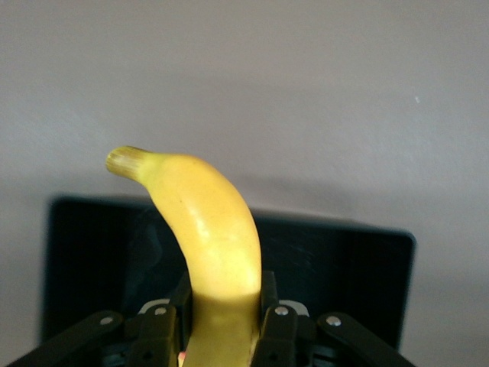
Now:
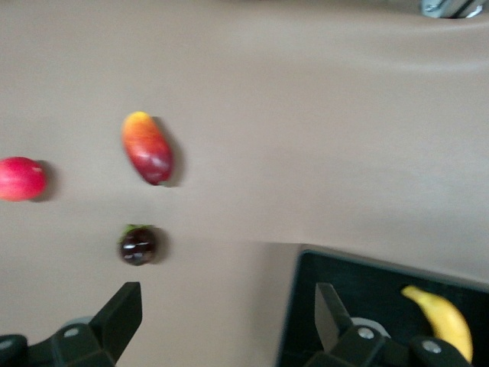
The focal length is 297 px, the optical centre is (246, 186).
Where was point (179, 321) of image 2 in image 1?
out of view
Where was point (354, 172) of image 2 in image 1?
[187, 102]
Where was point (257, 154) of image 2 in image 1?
[52, 76]
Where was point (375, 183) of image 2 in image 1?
[215, 117]
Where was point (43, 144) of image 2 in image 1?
out of view
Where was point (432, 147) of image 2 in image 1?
[286, 70]
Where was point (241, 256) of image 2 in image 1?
[36, 221]
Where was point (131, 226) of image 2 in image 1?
out of view
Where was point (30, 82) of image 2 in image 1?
out of view
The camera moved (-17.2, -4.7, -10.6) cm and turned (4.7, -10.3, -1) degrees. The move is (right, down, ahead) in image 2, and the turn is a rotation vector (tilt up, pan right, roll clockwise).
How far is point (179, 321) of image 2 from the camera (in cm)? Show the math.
Same point in image 1: out of view, so can't triangulate
Estimated depth ≈ 49.2 cm
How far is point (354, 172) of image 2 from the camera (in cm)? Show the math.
Same point in image 1: (187, 102)
Lens distortion: small
Corrected for the turn = (187, 102) rotated by (-4.7, 10.3, 1) degrees = (243, 129)
Shift in x = 243 - 354 = -111 px
Pixels from centre = 243 - 246 = -3 px
Depth = (focal length · move right - pixels from centre · move ahead) / shift = (297 · (-17.2) - (-3) · (-10.6)) / (-111) = (-5108.4 - 31.8) / (-111) = -5140.2 / (-111) = 46.3 cm
